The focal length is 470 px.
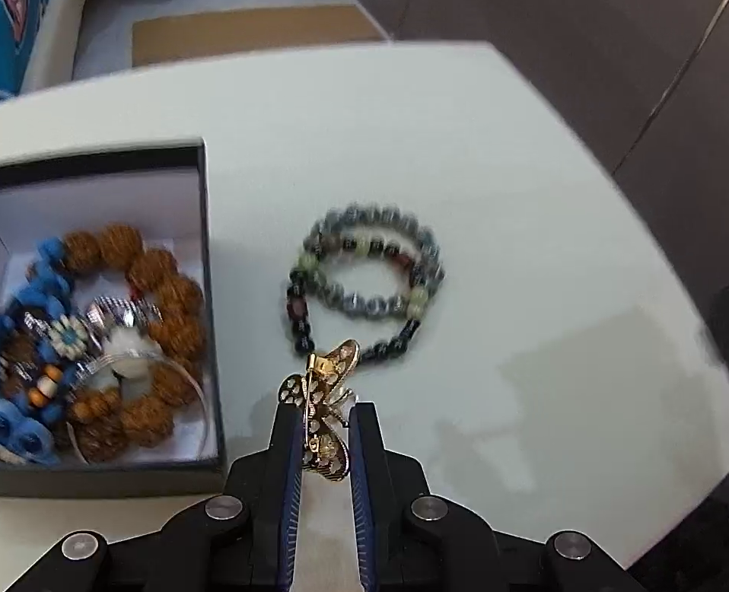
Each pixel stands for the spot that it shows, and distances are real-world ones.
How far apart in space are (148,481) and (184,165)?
0.112 meters

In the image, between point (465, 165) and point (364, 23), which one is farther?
point (364, 23)

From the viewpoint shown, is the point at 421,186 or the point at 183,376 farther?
the point at 421,186

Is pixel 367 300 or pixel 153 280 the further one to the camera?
pixel 367 300

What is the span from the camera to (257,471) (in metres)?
0.090

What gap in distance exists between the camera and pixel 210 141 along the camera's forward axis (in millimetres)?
236

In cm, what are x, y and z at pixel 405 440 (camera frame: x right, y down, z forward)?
(1.6, 5.6, 17.6)

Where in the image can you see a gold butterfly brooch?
(329, 403)

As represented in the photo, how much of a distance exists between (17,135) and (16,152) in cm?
1.6

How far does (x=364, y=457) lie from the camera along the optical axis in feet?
0.307

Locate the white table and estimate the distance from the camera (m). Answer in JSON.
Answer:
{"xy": [510, 224], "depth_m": 0.248}

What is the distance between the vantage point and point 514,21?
0.757 m

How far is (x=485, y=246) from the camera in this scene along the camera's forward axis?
236mm

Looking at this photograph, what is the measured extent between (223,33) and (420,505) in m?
1.290

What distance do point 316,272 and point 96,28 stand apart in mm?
1325

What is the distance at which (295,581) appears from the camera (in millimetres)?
140

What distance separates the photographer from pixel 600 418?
19.7cm

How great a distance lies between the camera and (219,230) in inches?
8.22

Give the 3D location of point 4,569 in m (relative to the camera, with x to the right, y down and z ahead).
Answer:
(-0.129, 0.102, 0.111)

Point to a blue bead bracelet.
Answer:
(15,369)
